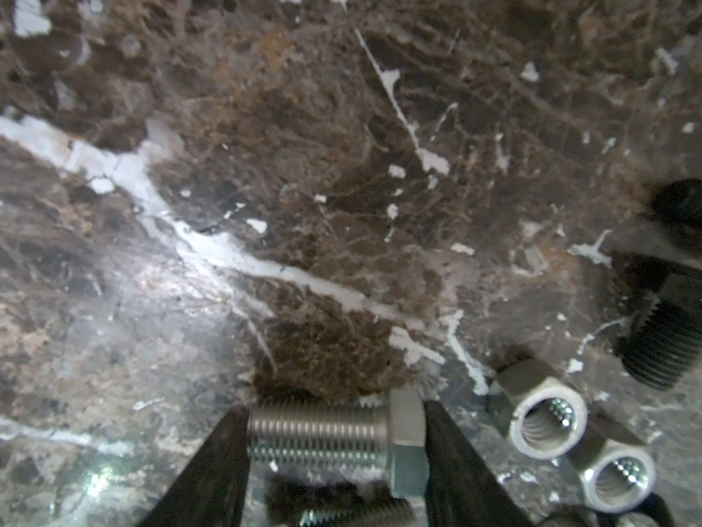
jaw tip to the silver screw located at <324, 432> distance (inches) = 0.3
